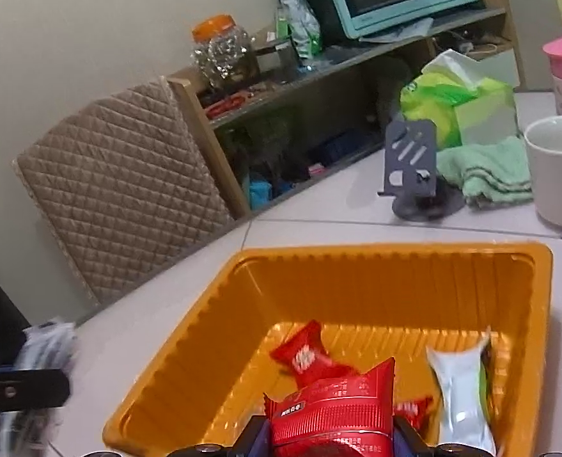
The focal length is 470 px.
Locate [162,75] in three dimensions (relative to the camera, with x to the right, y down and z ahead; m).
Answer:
(-0.342, -0.446, 1.298)

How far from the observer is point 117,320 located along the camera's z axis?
1.869ft

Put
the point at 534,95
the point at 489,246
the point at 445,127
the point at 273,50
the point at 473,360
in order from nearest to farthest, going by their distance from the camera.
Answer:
1. the point at 473,360
2. the point at 489,246
3. the point at 445,127
4. the point at 534,95
5. the point at 273,50

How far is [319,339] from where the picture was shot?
0.357 m

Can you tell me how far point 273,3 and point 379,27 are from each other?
0.364m

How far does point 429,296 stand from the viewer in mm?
343

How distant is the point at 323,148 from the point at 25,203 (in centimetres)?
88.9

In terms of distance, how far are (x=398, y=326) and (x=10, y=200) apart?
1.274 meters

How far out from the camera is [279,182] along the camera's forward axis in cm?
128.9

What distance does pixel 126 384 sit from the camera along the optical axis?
0.452 m

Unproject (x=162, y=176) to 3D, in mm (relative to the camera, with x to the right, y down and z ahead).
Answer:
(-292, -133, 1153)

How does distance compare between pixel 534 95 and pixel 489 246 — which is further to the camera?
pixel 534 95

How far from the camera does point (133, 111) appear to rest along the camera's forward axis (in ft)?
3.596

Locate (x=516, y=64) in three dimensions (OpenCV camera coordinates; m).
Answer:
(0.663, -0.504, 1.218)

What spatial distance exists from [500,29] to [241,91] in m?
0.746

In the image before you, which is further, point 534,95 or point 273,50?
point 273,50

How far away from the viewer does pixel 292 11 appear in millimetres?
1200

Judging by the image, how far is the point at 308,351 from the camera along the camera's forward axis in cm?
33.9

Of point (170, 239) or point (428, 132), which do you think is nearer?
point (428, 132)

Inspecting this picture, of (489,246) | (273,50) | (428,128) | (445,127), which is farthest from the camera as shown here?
(273,50)

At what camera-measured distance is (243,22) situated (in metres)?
1.315

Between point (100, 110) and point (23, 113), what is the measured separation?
0.323m

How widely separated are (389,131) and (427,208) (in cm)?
9.3
